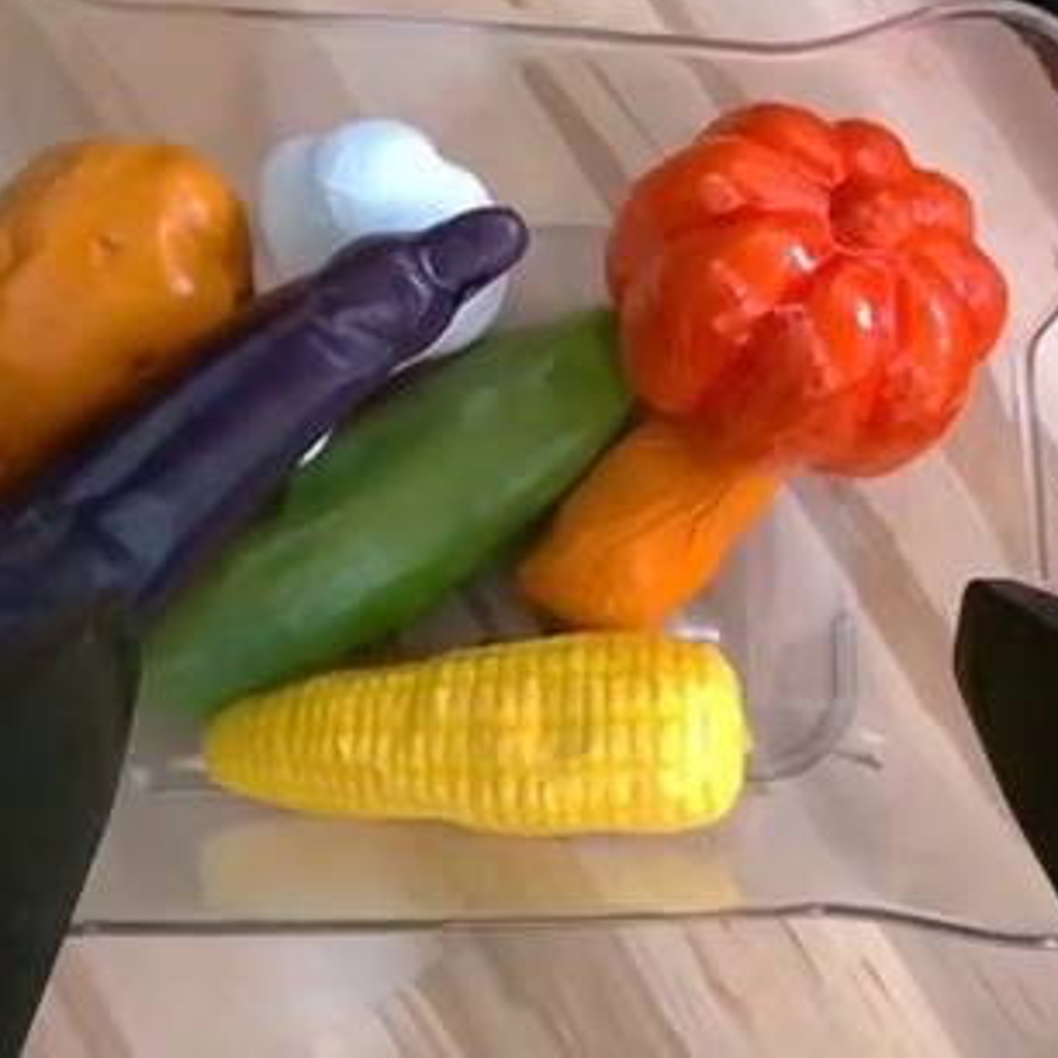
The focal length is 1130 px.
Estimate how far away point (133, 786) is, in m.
0.272
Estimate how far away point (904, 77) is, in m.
0.324
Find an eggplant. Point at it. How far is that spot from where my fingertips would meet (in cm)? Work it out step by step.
Where the fingertips would meet: pixel (570, 634), depth ≈ 10.9 cm
Eggplant: pixel (101, 523), depth ≈ 20.2 cm
Ahead = object depth - fingertip depth = 20.2 - 10.9 = 9.3 cm
Right of the fingertips ≈ -7.5 cm
Down from the fingertips ≈ -0.4 cm
Distance = √(ahead² + right² + down²) = √(9.3² + (-7.5)² + (-0.4)²) = 12.0 cm
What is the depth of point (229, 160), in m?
0.296
